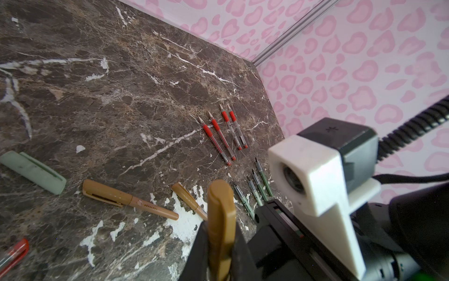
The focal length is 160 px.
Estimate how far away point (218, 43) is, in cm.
61.6
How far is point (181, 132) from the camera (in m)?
0.329
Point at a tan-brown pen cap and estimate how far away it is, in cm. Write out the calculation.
Pixel: (220, 194)
Opposite edges: (207, 230), (235, 230)
Span in pixels = 235 − 207 = 28 px
Physical span ≈ 1.3 cm
Distance = focal length × physical span / span in pixels = 160 × 1.3 / 28 = 7.4 cm
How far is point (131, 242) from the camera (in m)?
0.210
